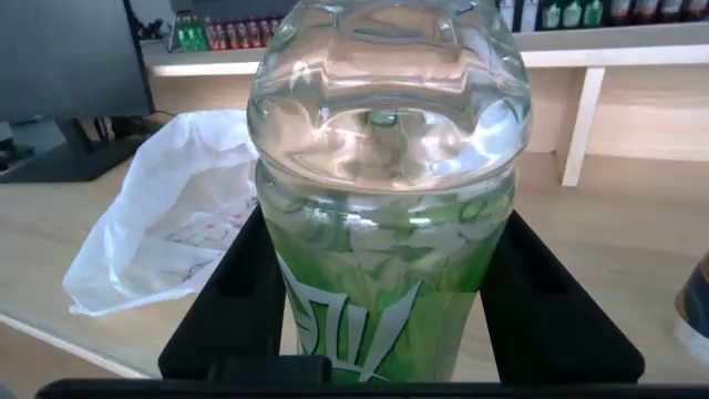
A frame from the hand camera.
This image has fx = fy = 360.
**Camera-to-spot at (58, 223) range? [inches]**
22.9 inches from the camera.

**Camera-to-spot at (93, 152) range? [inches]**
31.7 inches from the camera.

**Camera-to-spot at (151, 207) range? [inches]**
19.8 inches from the camera.

